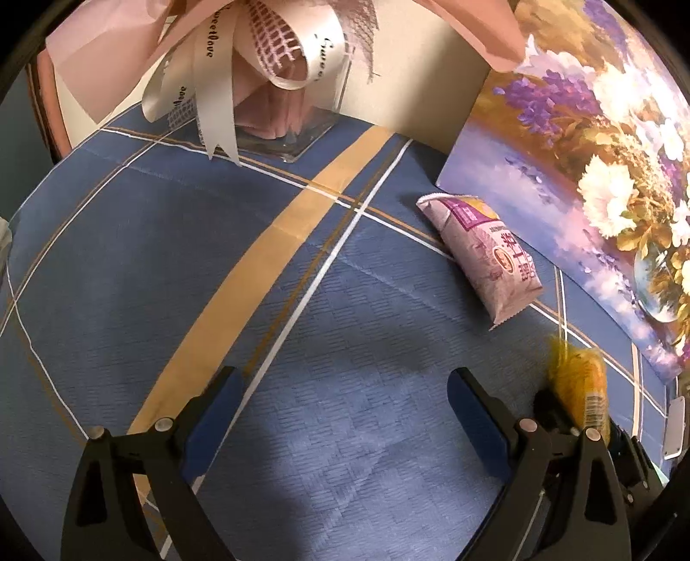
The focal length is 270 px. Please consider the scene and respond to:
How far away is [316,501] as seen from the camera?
0.311 ft

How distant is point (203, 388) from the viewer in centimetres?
11.0

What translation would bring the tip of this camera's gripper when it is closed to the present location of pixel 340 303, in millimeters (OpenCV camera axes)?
(-2, -31, 15)

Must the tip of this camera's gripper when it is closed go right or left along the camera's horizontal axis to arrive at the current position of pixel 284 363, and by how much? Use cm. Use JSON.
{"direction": "left", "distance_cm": 2.9}

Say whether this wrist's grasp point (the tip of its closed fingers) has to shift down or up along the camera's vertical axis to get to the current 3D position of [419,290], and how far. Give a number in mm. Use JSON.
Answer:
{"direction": "up", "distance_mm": 38}

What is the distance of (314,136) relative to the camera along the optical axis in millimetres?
220

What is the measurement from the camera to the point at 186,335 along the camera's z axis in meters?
0.12

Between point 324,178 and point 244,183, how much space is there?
0.06m

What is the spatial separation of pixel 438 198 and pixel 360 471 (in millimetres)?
176

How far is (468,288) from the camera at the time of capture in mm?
167

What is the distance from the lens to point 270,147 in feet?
0.64

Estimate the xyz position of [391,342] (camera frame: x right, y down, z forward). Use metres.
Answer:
(0.026, 0.025, 0.140)

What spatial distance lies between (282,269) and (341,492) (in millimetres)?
124

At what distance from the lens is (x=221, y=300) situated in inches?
5.27

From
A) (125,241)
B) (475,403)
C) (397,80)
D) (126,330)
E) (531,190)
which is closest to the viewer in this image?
(475,403)

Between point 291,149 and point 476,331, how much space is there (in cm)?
20.5

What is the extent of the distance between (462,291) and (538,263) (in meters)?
0.12

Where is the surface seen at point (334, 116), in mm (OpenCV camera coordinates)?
(-10, -194, 239)

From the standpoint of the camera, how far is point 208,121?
12.9cm

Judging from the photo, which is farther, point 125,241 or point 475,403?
point 125,241

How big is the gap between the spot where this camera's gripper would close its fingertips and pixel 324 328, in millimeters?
22

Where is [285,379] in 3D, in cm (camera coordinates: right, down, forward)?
(-2.8, 4.0, 12.1)

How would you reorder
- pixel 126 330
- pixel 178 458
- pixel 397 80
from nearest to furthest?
pixel 178 458 → pixel 126 330 → pixel 397 80

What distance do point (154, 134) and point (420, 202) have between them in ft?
0.99

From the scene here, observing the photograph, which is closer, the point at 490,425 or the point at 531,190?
the point at 490,425

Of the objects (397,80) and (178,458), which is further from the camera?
(397,80)

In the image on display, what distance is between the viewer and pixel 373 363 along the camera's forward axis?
133 mm
